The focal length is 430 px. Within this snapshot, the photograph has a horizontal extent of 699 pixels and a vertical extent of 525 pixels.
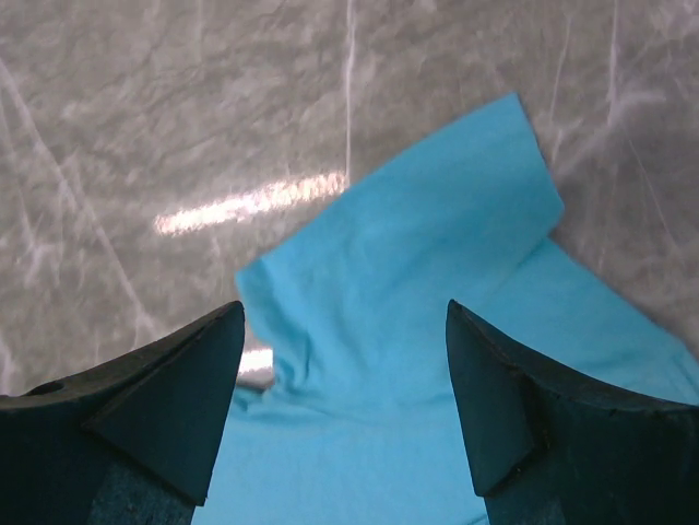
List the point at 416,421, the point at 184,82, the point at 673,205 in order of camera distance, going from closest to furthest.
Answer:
the point at 673,205 → the point at 184,82 → the point at 416,421

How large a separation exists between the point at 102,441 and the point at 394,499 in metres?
0.23

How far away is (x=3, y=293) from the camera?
0.882 feet

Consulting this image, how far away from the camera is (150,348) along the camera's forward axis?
102 mm

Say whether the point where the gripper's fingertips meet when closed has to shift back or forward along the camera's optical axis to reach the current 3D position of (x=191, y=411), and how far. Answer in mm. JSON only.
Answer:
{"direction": "back", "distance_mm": 46}

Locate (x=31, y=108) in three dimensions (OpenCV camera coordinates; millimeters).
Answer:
(-182, -84, 236)

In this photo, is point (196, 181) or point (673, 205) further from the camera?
point (196, 181)

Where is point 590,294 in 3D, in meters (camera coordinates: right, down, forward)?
(0.113, 0.017, 0.207)

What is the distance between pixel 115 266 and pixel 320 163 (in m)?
0.14

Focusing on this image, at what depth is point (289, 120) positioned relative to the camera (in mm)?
213

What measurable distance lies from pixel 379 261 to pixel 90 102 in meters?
0.18

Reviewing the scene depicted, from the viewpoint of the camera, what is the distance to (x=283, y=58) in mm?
207

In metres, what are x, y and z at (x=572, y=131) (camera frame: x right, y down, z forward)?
(0.097, -0.058, 0.192)

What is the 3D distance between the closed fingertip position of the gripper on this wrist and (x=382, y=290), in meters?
0.08

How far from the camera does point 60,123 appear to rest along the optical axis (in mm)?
235

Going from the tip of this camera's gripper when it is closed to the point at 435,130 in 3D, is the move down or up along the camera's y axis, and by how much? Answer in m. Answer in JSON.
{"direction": "up", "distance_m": 0.079}

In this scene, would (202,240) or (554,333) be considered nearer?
(554,333)

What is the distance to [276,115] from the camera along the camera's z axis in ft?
0.70

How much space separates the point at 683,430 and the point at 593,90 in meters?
0.18

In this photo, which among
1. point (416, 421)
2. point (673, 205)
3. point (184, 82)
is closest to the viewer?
point (673, 205)

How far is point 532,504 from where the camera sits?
76 millimetres

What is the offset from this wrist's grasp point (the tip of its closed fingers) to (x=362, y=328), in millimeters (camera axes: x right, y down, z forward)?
(7, 18, 82)

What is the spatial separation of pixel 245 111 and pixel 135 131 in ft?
0.21

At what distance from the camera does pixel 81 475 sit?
6.4 cm

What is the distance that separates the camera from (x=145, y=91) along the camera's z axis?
0.22 metres

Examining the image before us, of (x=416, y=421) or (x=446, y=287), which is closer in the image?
(x=446, y=287)

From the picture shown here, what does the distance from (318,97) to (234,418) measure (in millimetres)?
190
